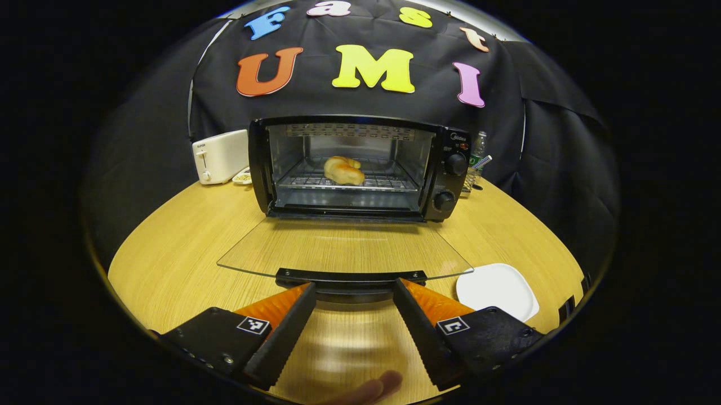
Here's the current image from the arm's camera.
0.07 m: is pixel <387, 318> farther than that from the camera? yes
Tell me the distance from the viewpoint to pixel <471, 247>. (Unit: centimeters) Approximately 24.4 cm.
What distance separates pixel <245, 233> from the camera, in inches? The camera is 9.8 in from pixel <245, 233>.
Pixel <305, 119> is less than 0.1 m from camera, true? no
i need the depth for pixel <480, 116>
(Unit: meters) Maybe 0.562 m.
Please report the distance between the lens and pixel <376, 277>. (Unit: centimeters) It's 15.4 cm away.
